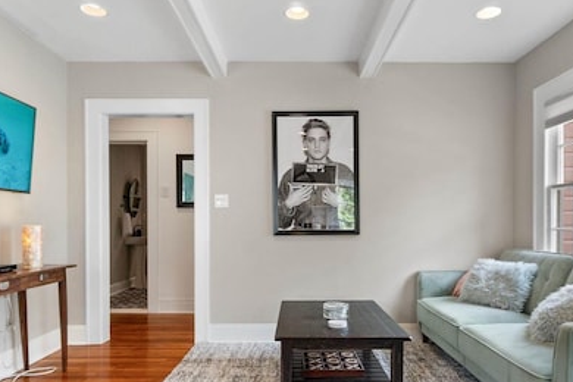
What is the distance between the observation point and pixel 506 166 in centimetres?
392

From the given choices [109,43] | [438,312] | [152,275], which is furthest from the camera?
[152,275]

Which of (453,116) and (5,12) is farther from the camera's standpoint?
(453,116)

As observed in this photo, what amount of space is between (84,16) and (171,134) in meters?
2.16

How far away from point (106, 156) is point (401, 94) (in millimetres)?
2801

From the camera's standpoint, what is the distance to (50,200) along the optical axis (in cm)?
373

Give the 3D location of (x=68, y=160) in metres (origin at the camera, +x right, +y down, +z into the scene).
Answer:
(-1.99, -0.26, 4.01)

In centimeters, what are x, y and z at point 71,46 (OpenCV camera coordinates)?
(-178, -119, 372)

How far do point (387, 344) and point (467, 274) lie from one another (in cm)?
160

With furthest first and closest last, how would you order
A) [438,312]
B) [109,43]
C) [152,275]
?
[152,275], [109,43], [438,312]

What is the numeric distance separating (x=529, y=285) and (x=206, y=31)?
298 cm

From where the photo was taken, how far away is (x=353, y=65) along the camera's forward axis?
399 cm

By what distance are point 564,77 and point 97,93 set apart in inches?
154

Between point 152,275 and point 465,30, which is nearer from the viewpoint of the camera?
point 465,30

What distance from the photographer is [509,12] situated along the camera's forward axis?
3.02 m

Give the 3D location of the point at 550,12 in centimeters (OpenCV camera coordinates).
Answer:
(184, -124, 302)

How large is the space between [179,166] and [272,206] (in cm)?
181

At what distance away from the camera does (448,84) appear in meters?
3.98

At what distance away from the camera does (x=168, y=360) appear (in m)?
3.33

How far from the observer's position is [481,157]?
3929mm

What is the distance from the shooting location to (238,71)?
4.03m

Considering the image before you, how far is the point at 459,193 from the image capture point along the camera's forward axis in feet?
12.8

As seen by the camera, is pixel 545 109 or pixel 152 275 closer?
pixel 545 109
